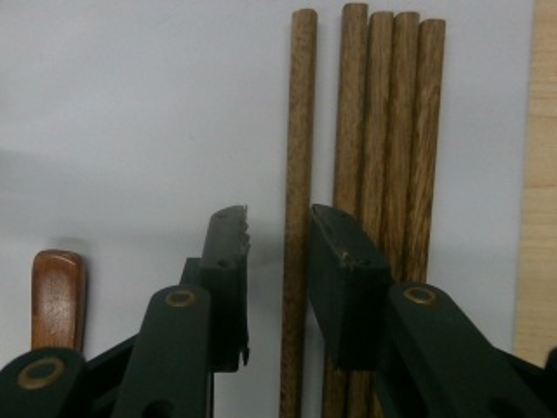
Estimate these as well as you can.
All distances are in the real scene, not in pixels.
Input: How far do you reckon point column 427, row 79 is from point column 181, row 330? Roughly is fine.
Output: 93 mm.
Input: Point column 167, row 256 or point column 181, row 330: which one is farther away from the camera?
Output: Point column 167, row 256.
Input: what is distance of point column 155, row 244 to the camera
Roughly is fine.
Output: 115 mm.
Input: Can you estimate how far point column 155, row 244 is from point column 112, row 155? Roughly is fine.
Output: 31 mm.
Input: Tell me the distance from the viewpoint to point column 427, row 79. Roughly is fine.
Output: 109 mm.
